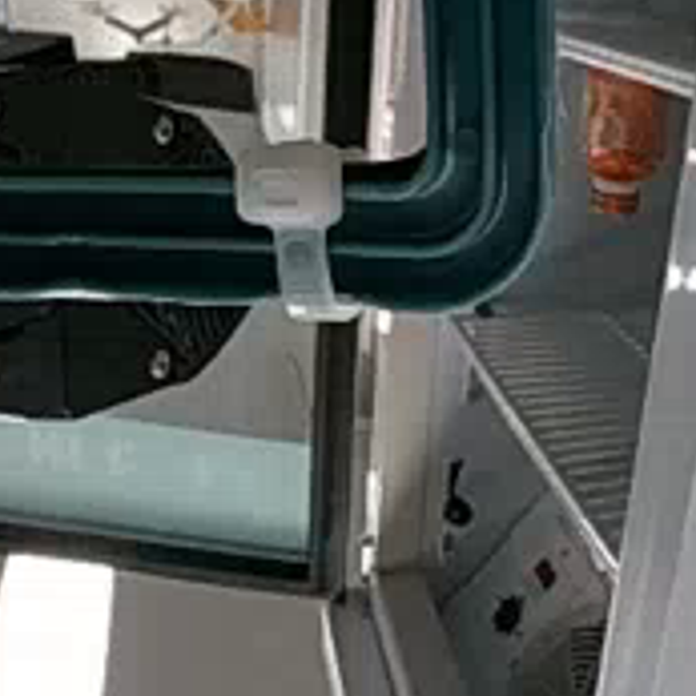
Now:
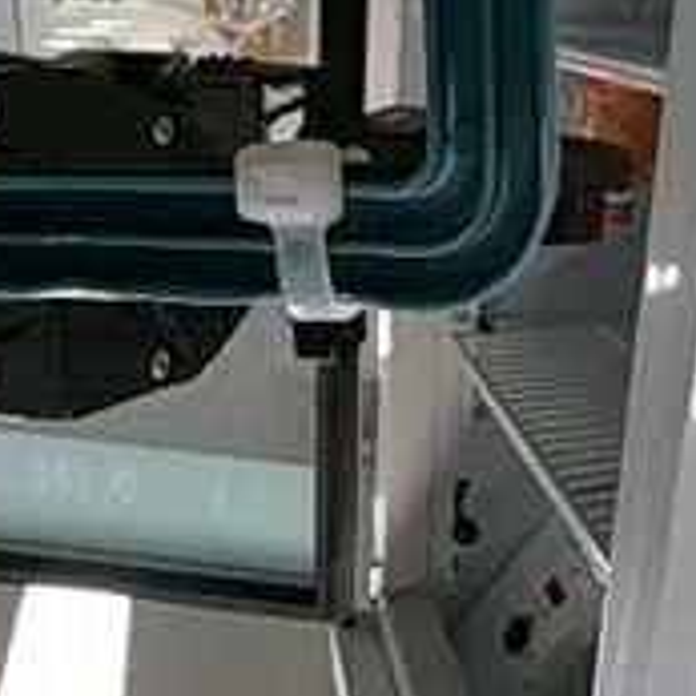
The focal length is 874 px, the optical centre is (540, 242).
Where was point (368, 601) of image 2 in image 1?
[359, 578]
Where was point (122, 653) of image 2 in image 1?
[106, 627]
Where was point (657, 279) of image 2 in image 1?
[679, 281]
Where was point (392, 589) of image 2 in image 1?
[384, 566]
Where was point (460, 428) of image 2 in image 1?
[456, 410]
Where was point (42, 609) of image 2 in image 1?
[24, 580]
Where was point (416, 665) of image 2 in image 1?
[406, 642]
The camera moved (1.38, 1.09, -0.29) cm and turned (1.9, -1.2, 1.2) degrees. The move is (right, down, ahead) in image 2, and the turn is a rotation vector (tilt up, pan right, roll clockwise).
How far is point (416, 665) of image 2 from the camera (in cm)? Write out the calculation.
Same point in image 1: (406, 642)
Lens distortion: small
With the camera's turn undone = (406, 642) rotated by (-1.9, 1.2, -1.2) degrees = (431, 679)
Disparity in x = 431 - 416 = 15 px
Pixels from centre = 431 - 540 = -109 px
Depth = (focal length × move right - pixels from centre × move ahead) / disparity = (874 × 1.38 - (-109) × (-0.29)) / 15 = (1206.12 - 31.61) / 15 = 1174.51 / 15 = 78.3 cm
